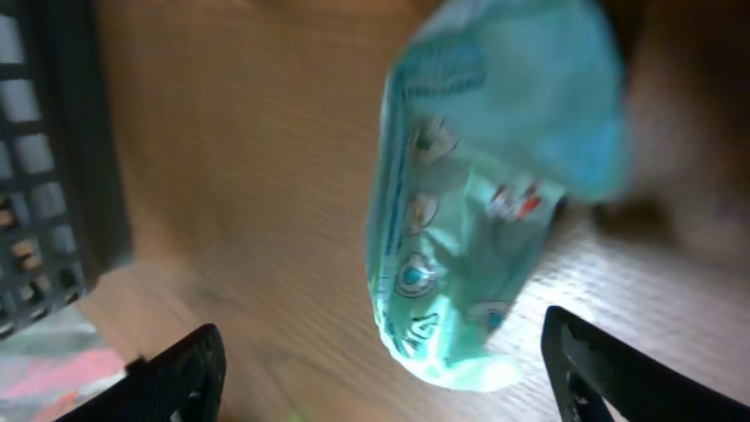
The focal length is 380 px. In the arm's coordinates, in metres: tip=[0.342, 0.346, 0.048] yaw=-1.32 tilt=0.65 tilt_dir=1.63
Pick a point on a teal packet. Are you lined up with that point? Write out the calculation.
Teal packet: at (468, 211)
Where the gripper would land, going straight down: (381, 340)
Gap right in the image ≈ 0.014 m
Gap up in the image ≈ 0.034 m
Image right, in the arm's axes = (cos(yaw), sin(yaw)) = (cos(-1.32), sin(-1.32)) = (0.248, -0.969)
Image up, in the arm's axes = (-sin(yaw), cos(yaw)) = (0.969, 0.248)
Move = gap right * image right + gap up * image up = 0.014 * (0.248, -0.969) + 0.034 * (0.969, 0.248) = (0.036, -0.005) m
Goal = tip + move = (0.342, 0.346) + (0.036, -0.005) = (0.378, 0.341) m
Distance to move = sqrt(0.036^2 + (-0.005)^2) = 0.036 m
Lined up (within 0.02 m)? 0.036 >= 0.02, so no
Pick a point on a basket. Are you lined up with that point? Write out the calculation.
Basket: at (47, 176)
Where the gripper would land, going straight down: (381, 340)
Gap right in the image ≈ -0.292 m
Gap up in the image ≈ 0.002 m
Image right, in the arm's axes = (cos(yaw), sin(yaw)) = (cos(-1.32), sin(-1.32)) = (0.248, -0.969)
Image up, in the arm's axes = (-sin(yaw), cos(yaw)) = (0.969, 0.248)
Move = gap right * image right + gap up * image up = -0.292 * (0.248, -0.969) + 0.002 * (0.969, 0.248) = (-0.070, 0.283) m
Goal = tip + move = (0.342, 0.346) + (-0.070, 0.283) = (0.272, 0.629) m
Distance to move = sqrt((-0.070)^2 + 0.283^2) = 0.292 m
Lined up (within 0.02 m)? 0.292 >= 0.02, so no
